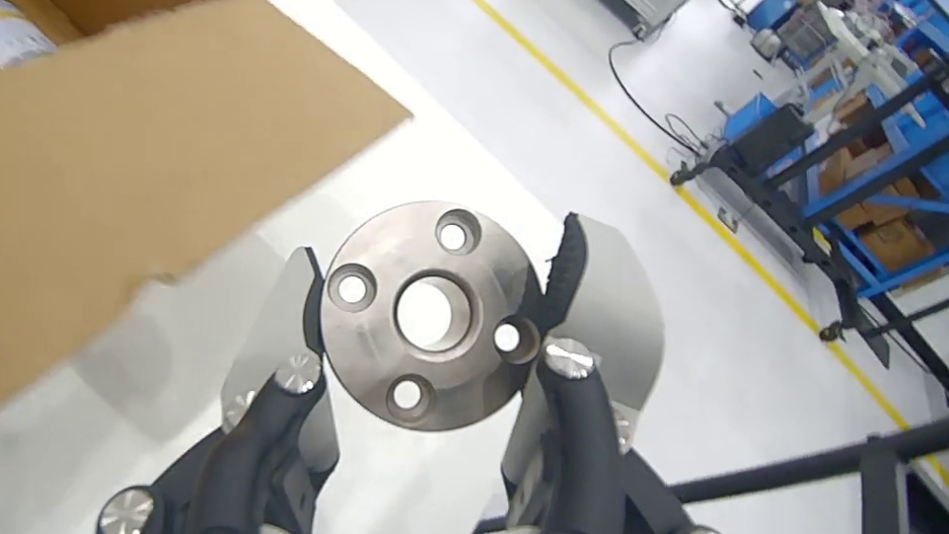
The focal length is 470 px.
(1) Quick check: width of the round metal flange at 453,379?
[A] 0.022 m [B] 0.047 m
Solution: B
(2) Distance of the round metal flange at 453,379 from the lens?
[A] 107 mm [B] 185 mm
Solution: A
